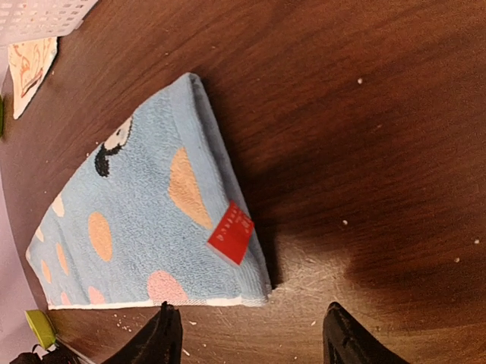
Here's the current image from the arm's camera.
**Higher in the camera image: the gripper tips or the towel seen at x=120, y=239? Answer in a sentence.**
In the camera image, the towel seen at x=120, y=239 appears higher than the gripper tips.

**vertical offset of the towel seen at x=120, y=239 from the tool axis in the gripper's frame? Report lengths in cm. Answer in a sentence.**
It's 2.3 centimetres down.

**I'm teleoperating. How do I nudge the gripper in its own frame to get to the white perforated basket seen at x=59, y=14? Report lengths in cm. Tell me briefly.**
16.9 centimetres to the left, 16.1 centimetres up and 13.7 centimetres forward.

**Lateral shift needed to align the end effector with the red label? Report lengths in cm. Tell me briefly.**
From here, 0.8 centimetres to the left.

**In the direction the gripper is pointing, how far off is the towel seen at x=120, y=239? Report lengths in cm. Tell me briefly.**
Approximately 7.8 centimetres.

